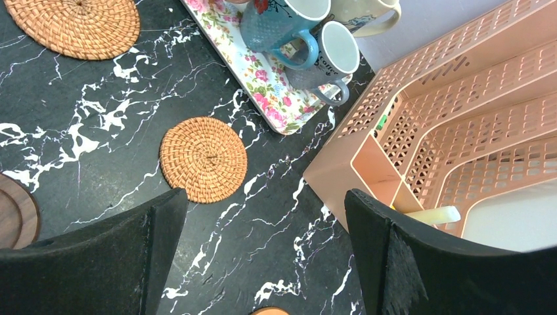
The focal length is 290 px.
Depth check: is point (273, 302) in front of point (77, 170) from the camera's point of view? No
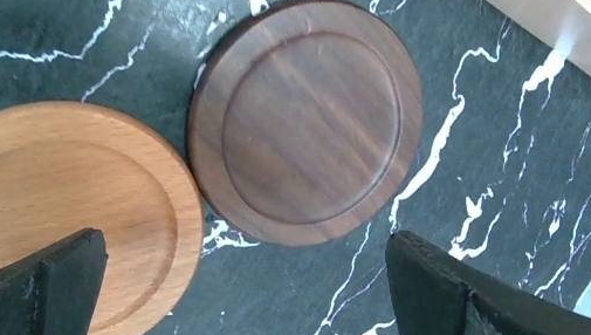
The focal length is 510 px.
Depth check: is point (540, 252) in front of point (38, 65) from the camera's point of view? No
